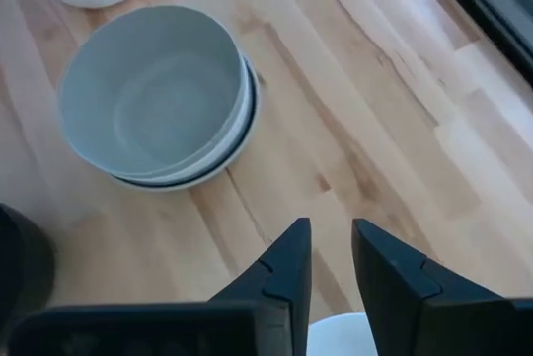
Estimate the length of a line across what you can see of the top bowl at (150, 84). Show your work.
True size ≈ 15.2 cm
Edges: (62, 128), (238, 53)
Size in pixels = √((238 − 62)² + (128 − 53)²) = 191 px
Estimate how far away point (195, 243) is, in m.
0.32
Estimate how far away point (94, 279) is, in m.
0.31
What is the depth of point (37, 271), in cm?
27.5
